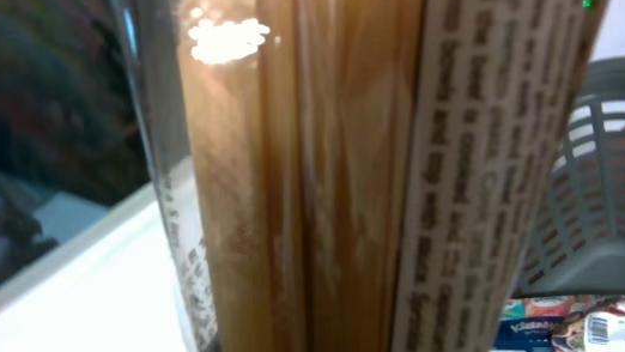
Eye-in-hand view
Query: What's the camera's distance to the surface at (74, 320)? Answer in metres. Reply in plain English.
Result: Roughly 0.463 m.
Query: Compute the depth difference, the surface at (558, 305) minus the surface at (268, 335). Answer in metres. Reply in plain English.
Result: The surface at (558, 305) sits 0.344 m further back.
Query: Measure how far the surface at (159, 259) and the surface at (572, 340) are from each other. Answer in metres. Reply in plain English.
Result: 0.430 m or so.
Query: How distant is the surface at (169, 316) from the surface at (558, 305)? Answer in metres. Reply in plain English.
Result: roughly 0.454 m
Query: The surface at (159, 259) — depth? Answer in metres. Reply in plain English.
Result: Close to 0.463 m.
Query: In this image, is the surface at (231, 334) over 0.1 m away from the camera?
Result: No.
